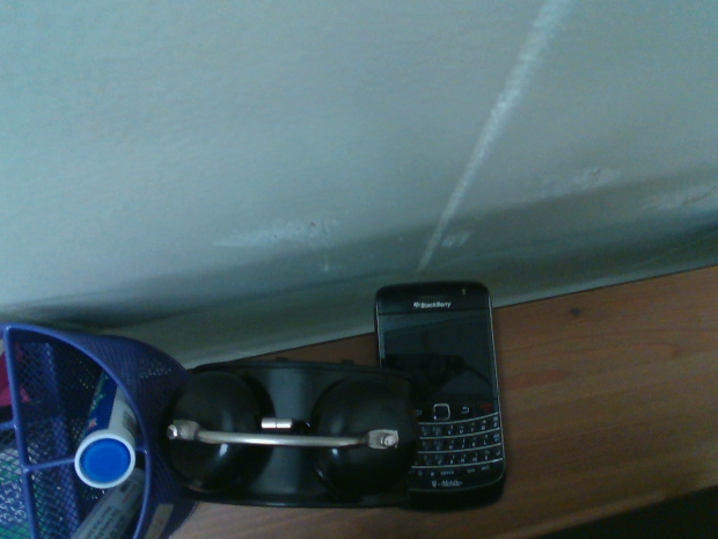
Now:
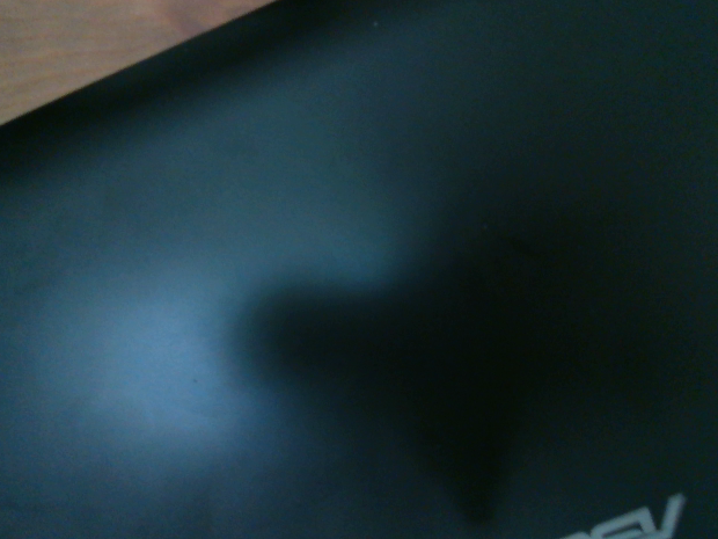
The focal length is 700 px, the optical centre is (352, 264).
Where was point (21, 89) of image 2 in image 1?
out of view
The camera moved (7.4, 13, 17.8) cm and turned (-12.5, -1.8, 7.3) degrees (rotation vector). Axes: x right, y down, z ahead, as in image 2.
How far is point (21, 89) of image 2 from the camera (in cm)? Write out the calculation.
Match in image 1: out of view, so can't triangulate
Estimated depth ~ 18.8 cm
